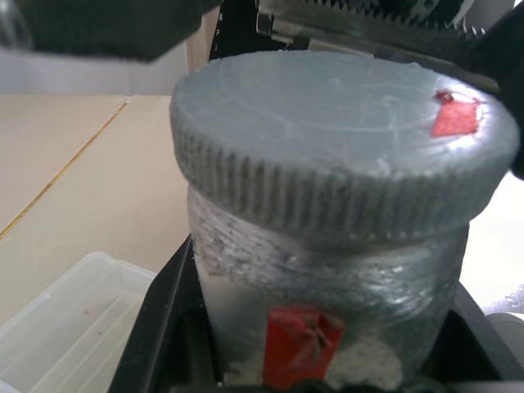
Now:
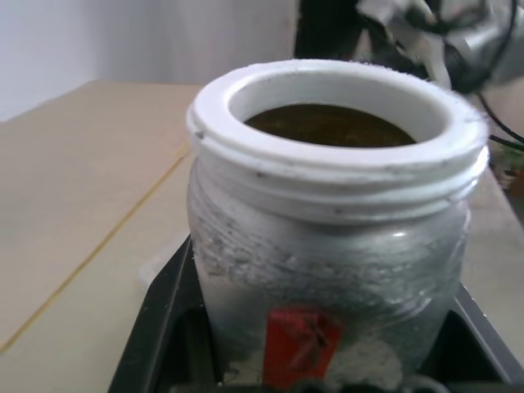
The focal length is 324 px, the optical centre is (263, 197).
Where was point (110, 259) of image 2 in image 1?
out of view
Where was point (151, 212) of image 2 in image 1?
[14, 257]
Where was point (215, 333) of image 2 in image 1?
on the gripper
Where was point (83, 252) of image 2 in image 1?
out of view
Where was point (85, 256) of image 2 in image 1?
out of view
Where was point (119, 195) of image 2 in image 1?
out of view
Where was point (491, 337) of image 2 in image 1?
on the gripper
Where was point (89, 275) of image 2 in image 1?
out of view
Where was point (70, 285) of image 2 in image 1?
out of view
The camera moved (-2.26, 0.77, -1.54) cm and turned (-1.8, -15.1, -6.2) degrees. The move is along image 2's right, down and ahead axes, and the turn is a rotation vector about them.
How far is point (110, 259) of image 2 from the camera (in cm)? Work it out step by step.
Match in image 1: out of view, so can't triangulate
Depth by eye ≈ 28.6 cm
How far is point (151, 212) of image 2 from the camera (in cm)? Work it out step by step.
Match in image 1: (14, 257)
Lens distortion: too large to triangulate
Depth by eye ≈ 33.7 cm
